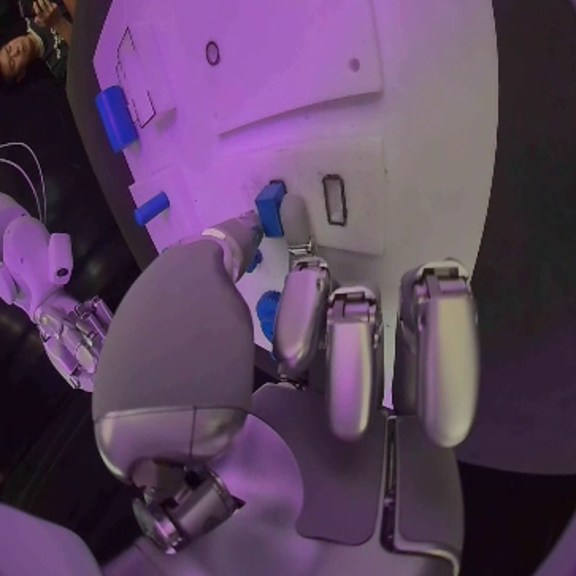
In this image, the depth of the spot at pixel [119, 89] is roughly 5.6 inches.
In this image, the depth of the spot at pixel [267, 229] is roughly 5.0 inches.
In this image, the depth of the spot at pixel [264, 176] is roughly 5.1 inches.
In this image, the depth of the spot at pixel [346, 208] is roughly 4.5 inches.
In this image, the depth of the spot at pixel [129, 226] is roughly 15.1 inches.
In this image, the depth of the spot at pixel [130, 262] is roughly 34.9 inches.
